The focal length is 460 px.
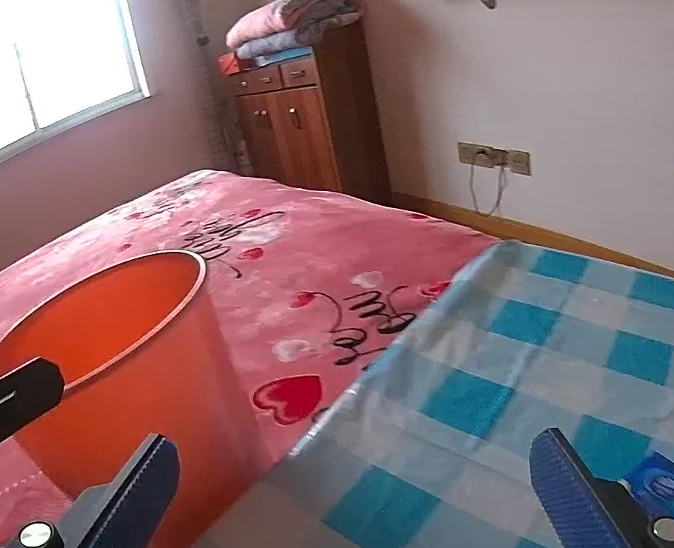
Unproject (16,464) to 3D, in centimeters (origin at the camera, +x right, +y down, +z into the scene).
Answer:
(-48.5, 27.0, 51.3)

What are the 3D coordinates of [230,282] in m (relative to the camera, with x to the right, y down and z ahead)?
(-0.197, 0.014, 0.830)

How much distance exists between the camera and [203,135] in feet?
8.949

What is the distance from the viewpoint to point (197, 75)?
2.563 m

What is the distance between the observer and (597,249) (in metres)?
1.473

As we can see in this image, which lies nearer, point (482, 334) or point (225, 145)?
point (482, 334)

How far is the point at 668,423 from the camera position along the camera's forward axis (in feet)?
0.830

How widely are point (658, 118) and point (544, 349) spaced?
3.991 ft

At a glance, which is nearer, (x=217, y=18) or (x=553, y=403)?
(x=553, y=403)

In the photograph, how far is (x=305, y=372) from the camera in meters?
0.575

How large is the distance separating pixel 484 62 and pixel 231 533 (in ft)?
5.583

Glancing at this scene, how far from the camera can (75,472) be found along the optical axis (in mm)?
242

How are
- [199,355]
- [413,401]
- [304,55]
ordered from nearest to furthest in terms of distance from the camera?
1. [199,355]
2. [413,401]
3. [304,55]

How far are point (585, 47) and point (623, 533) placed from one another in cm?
154.4

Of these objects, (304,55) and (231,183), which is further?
(304,55)

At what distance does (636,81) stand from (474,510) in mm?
1395

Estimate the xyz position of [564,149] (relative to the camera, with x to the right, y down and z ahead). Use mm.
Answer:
(790, -453, 1420)

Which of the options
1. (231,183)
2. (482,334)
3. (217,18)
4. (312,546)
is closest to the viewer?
(312,546)

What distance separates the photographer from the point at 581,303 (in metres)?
0.391

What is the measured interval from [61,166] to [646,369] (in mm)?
2788

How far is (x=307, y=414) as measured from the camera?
0.507 meters

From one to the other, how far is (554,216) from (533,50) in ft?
2.053

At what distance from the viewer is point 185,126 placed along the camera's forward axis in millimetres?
2643
